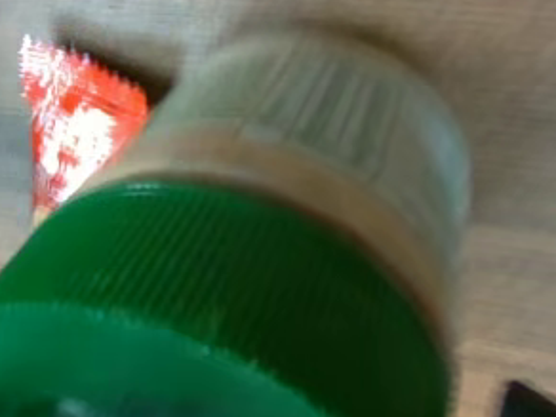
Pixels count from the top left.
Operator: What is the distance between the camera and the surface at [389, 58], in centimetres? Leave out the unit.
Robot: 12.5
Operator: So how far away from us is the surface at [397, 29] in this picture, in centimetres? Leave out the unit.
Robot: 12.3
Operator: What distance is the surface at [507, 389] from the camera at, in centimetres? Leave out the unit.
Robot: 9.7
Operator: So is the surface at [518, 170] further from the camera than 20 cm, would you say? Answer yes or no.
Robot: No
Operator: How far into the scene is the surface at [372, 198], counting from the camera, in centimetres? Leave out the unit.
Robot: 9.0
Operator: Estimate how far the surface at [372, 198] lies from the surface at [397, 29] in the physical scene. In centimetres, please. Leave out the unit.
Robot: 4.8
